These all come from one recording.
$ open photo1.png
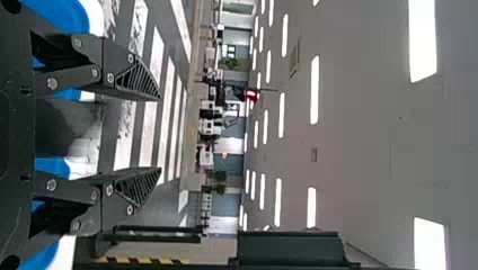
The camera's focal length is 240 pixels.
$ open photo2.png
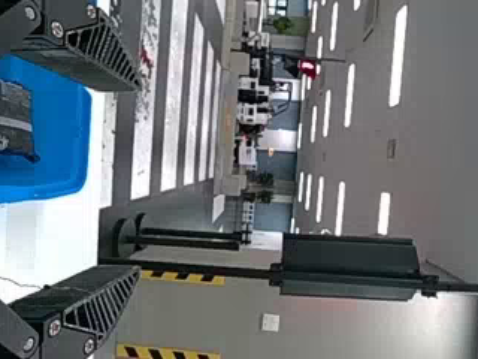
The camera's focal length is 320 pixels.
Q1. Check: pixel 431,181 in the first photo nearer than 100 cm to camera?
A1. Nope

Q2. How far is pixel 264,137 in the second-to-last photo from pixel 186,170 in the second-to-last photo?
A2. Approximately 286 cm

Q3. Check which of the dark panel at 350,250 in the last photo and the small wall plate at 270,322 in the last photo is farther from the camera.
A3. The small wall plate

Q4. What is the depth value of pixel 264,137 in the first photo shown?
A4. Approximately 774 cm

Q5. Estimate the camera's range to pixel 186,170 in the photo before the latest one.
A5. Approximately 592 cm

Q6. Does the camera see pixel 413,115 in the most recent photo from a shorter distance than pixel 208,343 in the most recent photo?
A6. Nope

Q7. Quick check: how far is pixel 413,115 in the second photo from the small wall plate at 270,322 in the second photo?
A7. Approximately 274 cm

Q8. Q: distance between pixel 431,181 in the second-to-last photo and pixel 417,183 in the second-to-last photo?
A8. Approximately 13 cm

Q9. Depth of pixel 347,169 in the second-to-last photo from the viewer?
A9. Approximately 314 cm

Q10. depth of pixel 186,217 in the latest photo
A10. Approximately 415 cm

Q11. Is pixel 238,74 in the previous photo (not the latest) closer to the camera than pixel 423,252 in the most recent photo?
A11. Nope

